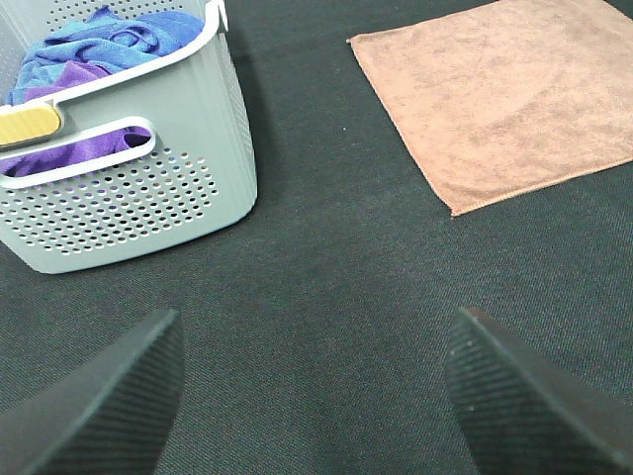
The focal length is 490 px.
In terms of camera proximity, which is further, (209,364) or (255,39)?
(255,39)

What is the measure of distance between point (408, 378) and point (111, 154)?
0.277 m

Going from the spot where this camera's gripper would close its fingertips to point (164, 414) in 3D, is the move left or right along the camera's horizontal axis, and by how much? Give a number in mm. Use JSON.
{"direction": "left", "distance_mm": 32}

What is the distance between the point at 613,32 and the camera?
1.967ft

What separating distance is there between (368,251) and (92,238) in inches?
9.52

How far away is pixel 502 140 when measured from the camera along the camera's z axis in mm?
508

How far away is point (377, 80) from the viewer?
23.76 inches

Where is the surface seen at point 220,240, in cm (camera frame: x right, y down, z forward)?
(-9.1, 2.4, 47.0)

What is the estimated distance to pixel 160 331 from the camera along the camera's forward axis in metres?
0.103

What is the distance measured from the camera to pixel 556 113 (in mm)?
521

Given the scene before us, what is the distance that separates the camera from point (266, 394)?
36.7 centimetres

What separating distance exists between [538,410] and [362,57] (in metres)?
0.609

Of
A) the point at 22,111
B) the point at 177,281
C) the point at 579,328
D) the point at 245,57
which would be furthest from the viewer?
the point at 245,57

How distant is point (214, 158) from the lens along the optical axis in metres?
0.407

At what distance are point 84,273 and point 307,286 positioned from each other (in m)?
0.215

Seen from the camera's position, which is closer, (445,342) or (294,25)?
(445,342)

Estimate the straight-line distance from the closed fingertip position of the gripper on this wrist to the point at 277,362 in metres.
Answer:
0.276

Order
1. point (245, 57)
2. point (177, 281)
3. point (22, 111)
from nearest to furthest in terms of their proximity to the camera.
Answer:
point (22, 111) < point (177, 281) < point (245, 57)

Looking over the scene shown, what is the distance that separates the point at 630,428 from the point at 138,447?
3.28 inches

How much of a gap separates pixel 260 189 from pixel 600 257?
1.035 ft

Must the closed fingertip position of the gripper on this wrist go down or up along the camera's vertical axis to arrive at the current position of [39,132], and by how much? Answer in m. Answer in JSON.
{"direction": "up", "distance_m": 0.088}

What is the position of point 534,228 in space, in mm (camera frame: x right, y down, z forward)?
(194, 11, 433)

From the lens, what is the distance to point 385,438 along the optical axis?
0.337m

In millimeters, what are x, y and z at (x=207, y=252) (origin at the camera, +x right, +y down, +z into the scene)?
(-102, 35, 463)

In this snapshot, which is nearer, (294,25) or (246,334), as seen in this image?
(246,334)

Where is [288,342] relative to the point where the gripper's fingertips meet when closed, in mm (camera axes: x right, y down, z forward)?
(-21, 70, 272)

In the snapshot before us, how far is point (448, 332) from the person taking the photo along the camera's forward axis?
1.249ft
